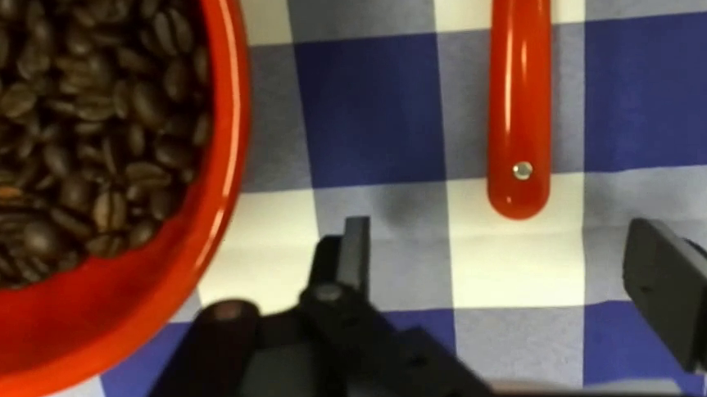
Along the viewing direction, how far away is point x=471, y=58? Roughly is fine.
16 cm

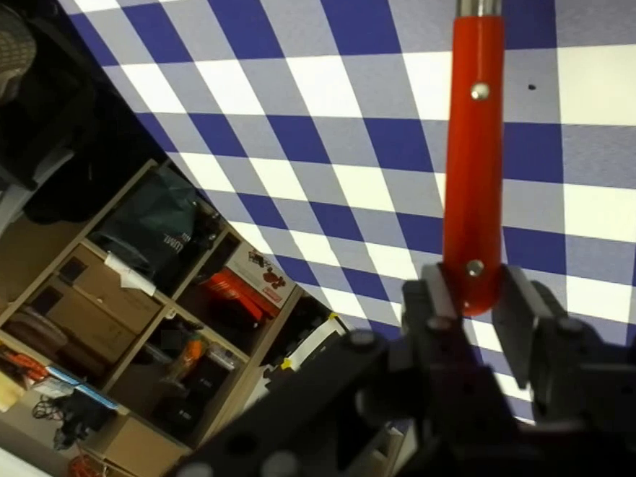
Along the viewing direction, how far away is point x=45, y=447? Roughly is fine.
183 cm

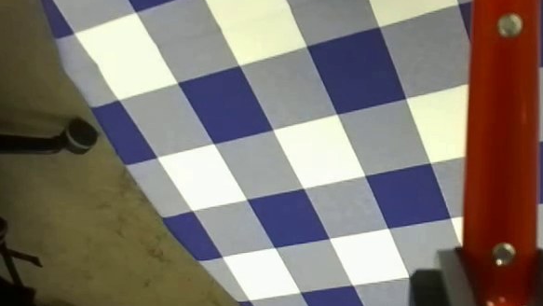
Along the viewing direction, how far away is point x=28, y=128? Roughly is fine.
156 cm

